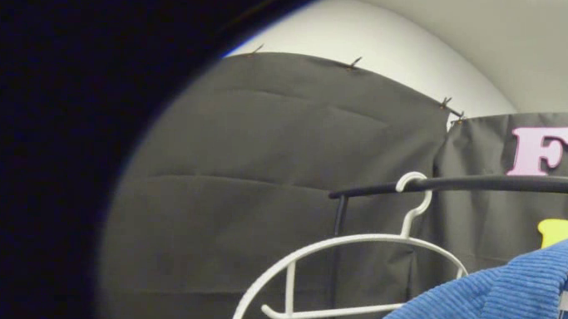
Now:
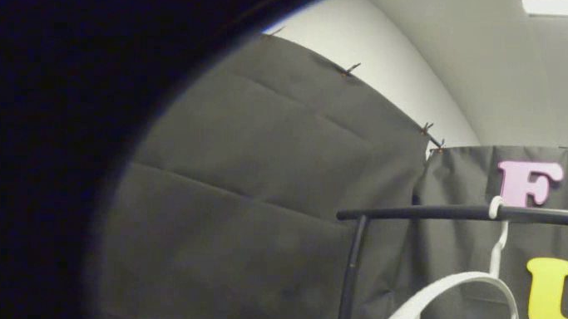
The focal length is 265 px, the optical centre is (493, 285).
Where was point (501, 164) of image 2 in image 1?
[516, 130]
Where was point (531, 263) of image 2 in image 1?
[542, 224]
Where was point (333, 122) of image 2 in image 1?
[347, 110]
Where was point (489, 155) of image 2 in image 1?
[505, 123]
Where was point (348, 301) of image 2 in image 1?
[338, 261]
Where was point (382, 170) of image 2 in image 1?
[401, 146]
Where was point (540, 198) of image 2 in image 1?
[553, 162]
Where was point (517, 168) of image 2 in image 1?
[531, 133]
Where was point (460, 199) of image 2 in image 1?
[476, 166]
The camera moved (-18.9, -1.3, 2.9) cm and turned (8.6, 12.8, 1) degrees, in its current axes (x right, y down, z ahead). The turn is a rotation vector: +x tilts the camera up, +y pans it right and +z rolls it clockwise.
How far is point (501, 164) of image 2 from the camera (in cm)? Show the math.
Same point in image 1: (516, 130)
Lens distortion: too large to triangulate
Depth ≈ 112.9 cm
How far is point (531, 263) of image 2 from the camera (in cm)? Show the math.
Same point in image 1: (542, 224)
Lens distortion: too large to triangulate
Depth ≈ 99.8 cm
